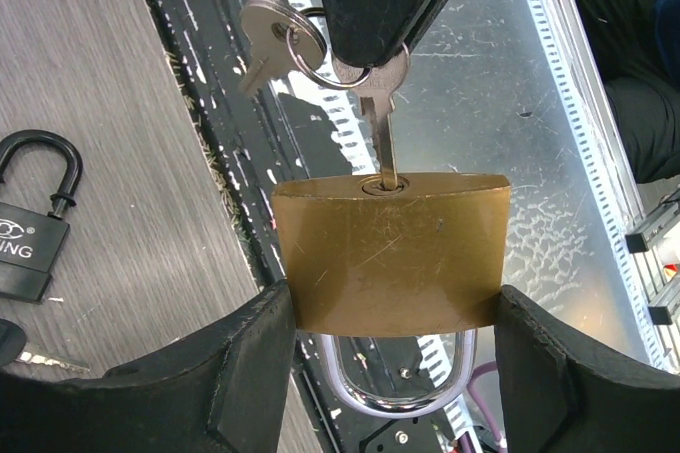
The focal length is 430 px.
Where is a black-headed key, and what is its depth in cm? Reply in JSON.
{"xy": [1, 345], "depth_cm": 23.4}
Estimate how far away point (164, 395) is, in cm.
6.3
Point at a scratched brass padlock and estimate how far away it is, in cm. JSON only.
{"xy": [393, 254], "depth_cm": 12.2}
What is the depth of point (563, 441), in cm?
8.0
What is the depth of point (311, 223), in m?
0.120
